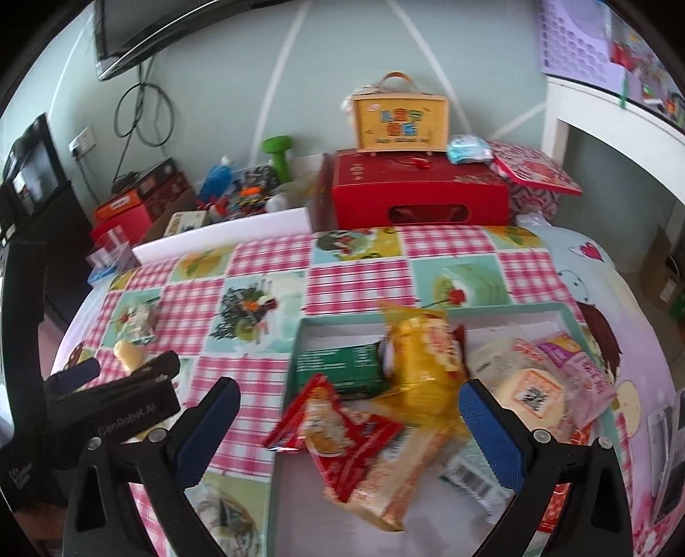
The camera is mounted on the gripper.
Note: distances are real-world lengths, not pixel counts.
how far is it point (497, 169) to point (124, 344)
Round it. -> Roughly 0.71 m
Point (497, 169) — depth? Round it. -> Roughly 0.43 m
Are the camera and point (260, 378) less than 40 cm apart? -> Yes
